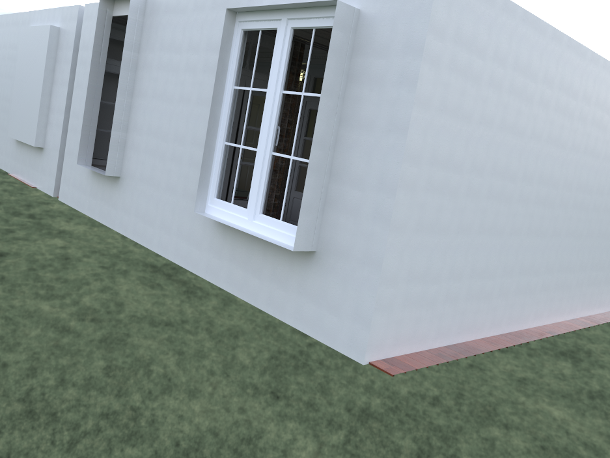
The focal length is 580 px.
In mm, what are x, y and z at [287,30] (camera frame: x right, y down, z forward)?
(-154, -1731, 4954)

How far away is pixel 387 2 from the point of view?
431 centimetres

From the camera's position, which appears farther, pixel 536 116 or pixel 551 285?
pixel 551 285

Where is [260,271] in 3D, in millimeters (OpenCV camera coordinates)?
(-406, 393, 5325)

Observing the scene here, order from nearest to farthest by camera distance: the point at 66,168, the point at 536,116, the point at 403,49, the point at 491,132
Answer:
1. the point at 403,49
2. the point at 491,132
3. the point at 536,116
4. the point at 66,168

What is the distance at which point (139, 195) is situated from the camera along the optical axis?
7.05 m

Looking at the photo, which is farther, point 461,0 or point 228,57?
point 228,57

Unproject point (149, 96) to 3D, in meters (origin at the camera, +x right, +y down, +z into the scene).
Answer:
(-1.90, -1.61, 6.96)

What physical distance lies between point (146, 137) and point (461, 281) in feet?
13.5

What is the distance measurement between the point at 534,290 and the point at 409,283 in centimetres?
228

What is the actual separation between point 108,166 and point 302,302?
3.72 m

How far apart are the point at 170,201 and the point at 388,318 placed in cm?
312

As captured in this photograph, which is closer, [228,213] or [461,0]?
[461,0]

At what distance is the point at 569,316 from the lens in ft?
23.0

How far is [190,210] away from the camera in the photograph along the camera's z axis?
6219mm

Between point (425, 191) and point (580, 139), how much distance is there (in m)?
2.73

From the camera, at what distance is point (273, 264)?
520 cm

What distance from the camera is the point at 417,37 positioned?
4.10 meters

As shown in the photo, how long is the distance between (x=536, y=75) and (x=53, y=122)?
7.42 metres

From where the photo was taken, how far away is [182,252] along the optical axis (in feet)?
20.7

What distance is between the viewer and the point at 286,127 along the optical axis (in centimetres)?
717

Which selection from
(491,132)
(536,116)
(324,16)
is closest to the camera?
(324,16)

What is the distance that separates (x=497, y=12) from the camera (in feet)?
15.0
